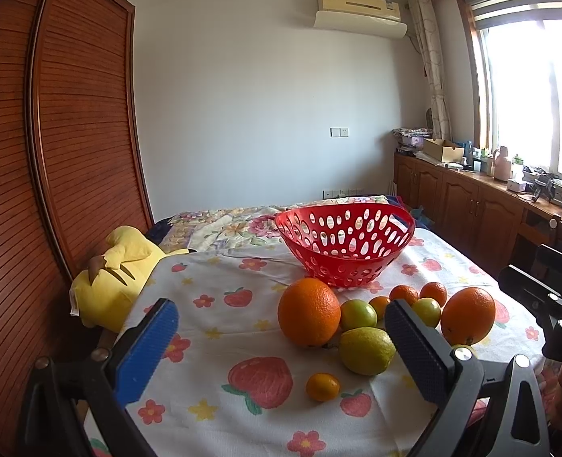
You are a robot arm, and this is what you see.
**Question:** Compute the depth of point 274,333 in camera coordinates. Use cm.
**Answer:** About 32.2 cm.

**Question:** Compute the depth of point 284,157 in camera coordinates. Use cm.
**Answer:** About 217.3 cm.

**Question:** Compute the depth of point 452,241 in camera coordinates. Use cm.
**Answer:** About 150.4 cm.

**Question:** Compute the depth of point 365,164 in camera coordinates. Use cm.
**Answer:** About 224.8 cm.

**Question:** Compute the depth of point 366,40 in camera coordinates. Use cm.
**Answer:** About 173.3 cm.

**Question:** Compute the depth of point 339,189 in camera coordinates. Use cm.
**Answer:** About 233.7 cm.

